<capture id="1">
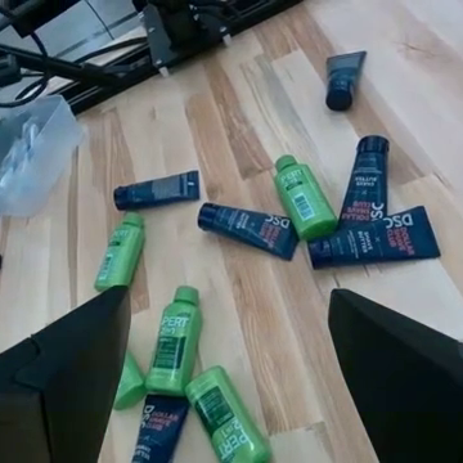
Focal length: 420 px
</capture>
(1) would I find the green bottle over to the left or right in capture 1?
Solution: right
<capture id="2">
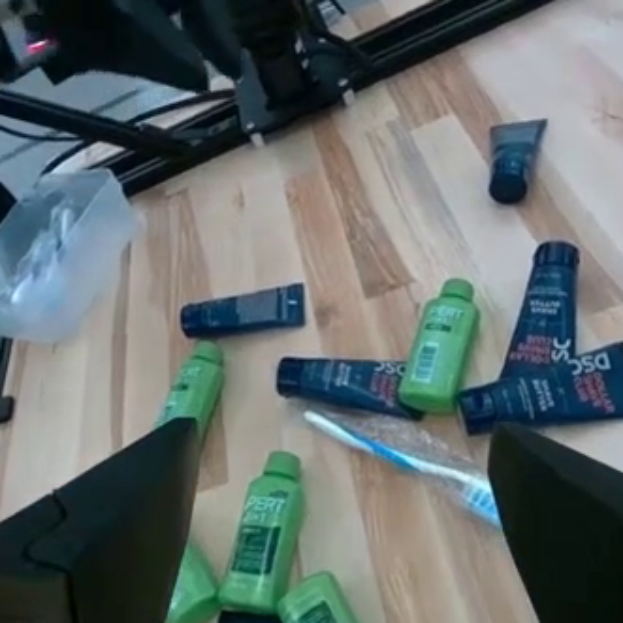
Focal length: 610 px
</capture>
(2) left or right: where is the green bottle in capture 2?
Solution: right
